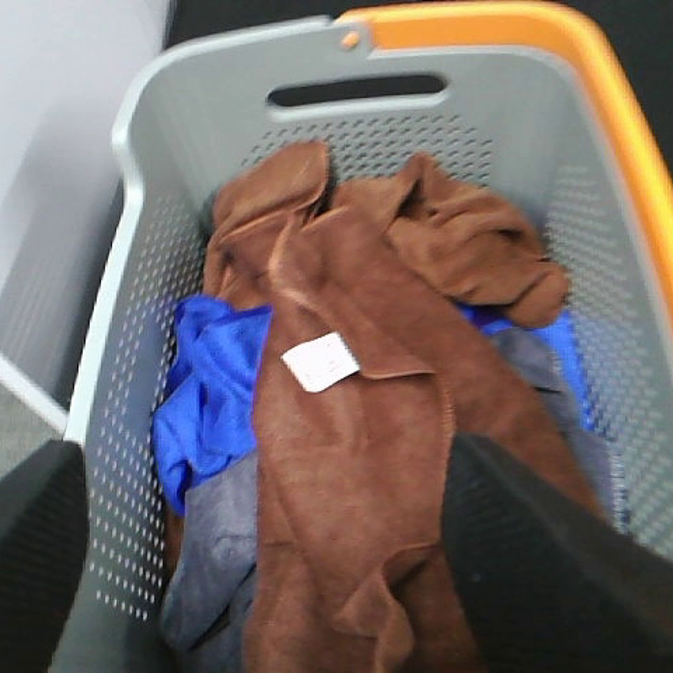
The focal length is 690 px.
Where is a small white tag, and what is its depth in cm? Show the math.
Pixel: (318, 361)
Endpoints: (295, 376), (347, 346)
Span in the image = √((347 − 295)² + (376 − 346)²) = 60 px
Real span ≈ 3.3 cm
Distance = focal length × real span / span in the image = 690 × 3.3 / 60 = 38.0 cm
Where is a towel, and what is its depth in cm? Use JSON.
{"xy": [362, 449], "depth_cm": 35.7}
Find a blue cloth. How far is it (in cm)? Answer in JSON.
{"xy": [209, 379], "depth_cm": 42.1}
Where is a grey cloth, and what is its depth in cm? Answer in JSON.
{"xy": [216, 561], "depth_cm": 36.6}
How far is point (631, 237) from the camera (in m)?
0.318
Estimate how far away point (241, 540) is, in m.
0.360
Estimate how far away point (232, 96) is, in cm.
45.6
